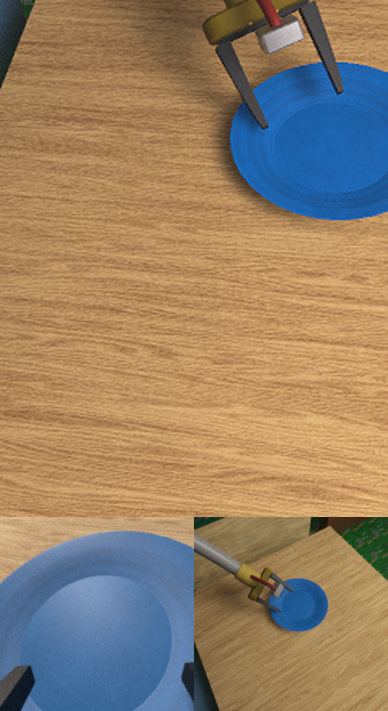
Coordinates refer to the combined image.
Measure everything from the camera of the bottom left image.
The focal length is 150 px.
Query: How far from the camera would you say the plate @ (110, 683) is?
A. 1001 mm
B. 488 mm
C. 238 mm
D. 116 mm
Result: D
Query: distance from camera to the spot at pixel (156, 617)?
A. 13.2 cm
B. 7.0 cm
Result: A
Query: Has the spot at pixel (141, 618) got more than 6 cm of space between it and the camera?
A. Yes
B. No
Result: A
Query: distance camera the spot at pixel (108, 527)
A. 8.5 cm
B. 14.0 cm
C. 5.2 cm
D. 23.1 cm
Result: D
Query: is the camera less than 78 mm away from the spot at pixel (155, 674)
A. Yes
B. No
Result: B
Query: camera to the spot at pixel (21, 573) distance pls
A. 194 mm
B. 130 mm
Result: A
